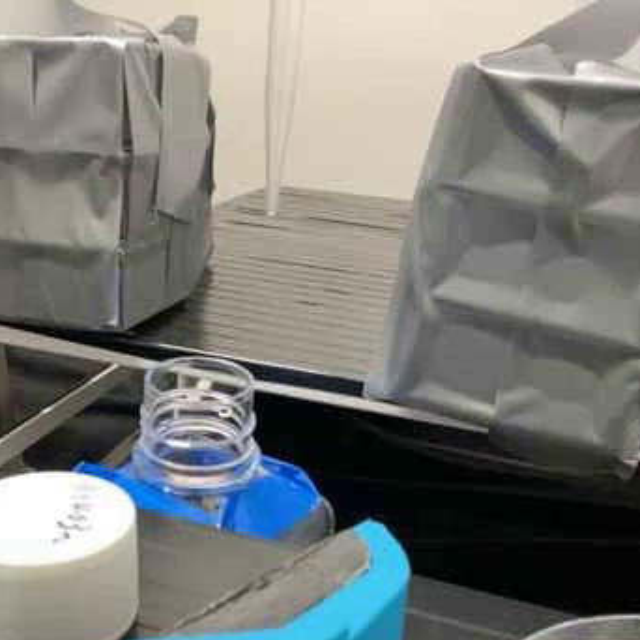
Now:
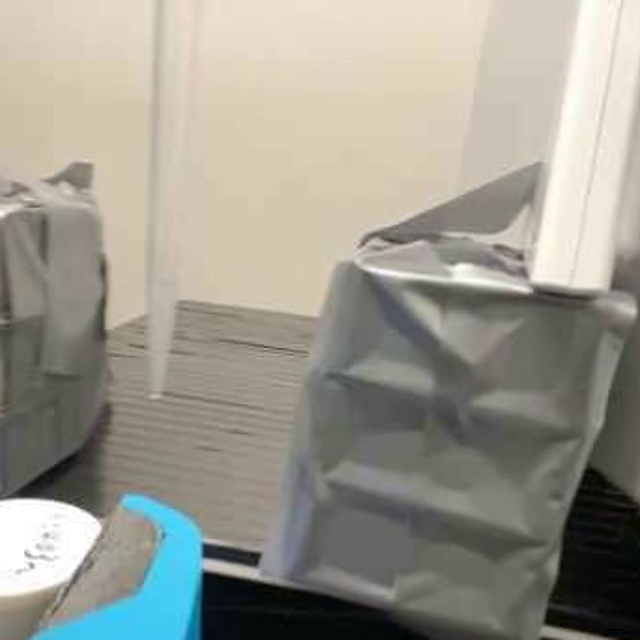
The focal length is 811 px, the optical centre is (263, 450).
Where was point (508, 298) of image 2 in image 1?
[629, 95]
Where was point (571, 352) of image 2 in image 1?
out of view
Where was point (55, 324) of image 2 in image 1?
[168, 165]
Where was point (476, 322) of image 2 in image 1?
[596, 122]
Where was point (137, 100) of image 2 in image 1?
out of view
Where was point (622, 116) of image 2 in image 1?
out of view
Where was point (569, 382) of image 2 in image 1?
out of view
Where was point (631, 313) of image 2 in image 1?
out of view
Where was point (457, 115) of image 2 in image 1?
out of view
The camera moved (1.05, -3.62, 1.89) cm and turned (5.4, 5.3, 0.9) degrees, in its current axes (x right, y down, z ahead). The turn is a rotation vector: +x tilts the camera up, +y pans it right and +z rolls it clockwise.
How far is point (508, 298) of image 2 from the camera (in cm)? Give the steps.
Match in image 1: (629, 95)
Lens distortion: too large to triangulate
Depth by eye ≈ 23.1 cm
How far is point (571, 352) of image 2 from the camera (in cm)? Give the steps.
Match in image 1: out of view, so can't triangulate
Depth by eye ≈ 23.1 cm
